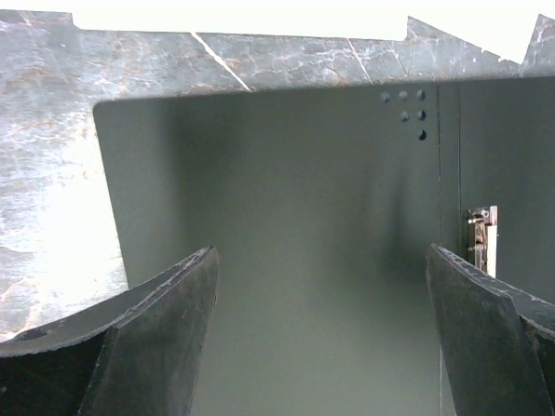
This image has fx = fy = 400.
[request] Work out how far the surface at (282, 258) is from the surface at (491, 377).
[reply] 21.3 cm
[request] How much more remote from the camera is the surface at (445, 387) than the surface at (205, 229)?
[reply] 7.9 cm
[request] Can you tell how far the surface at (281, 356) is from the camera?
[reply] 31.1 cm
